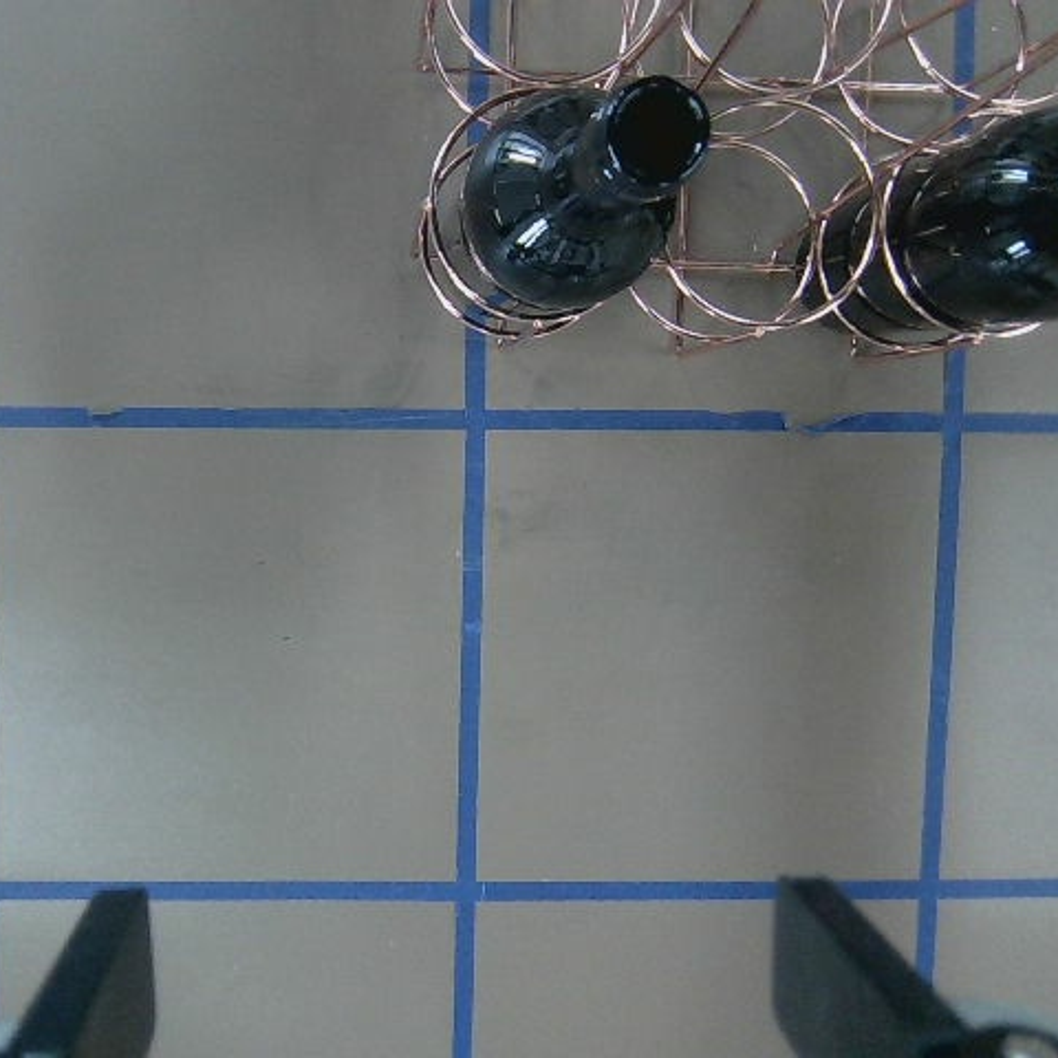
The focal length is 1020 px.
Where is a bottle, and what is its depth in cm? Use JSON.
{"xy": [574, 177], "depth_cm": 29.1}
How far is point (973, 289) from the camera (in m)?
0.361
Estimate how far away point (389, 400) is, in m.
0.503
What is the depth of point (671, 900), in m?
0.523
